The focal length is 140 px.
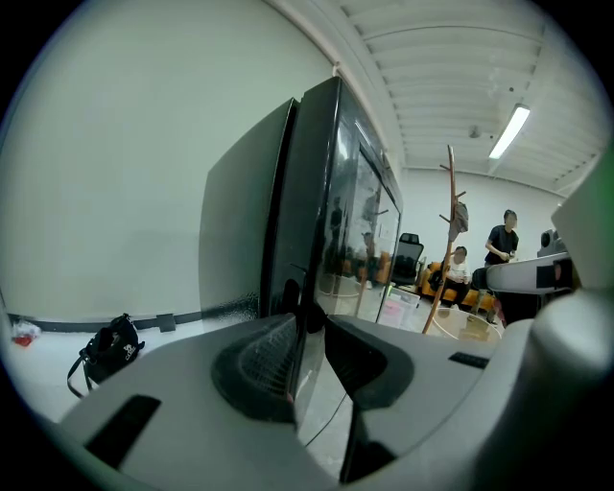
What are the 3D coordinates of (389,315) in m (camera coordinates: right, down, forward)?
(0.870, 0.784, 1.375)

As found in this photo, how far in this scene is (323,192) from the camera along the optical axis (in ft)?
0.30

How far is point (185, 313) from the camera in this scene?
49.7cm

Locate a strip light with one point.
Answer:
(507, 132)

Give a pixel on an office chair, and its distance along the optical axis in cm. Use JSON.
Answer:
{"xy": [408, 257], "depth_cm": 223.7}

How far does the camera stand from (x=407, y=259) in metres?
2.25

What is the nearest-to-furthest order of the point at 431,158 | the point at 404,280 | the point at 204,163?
1. the point at 204,163
2. the point at 404,280
3. the point at 431,158

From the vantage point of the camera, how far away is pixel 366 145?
11.8 cm

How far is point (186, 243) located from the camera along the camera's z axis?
0.47 m

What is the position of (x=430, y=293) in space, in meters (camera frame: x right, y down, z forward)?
(2.183, 0.914, 2.094)

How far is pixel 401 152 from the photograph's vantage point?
240.5 cm

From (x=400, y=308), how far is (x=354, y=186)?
1692mm

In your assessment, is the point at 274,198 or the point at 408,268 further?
the point at 408,268

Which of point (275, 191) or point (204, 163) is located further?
point (204, 163)

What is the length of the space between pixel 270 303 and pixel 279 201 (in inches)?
3.27

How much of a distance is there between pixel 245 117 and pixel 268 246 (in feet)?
2.55

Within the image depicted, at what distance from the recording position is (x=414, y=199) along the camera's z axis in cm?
268.3

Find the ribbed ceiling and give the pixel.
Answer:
(432,57)

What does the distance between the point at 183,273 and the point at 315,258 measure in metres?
0.65

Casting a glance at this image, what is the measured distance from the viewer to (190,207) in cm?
46.3

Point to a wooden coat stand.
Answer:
[448,251]
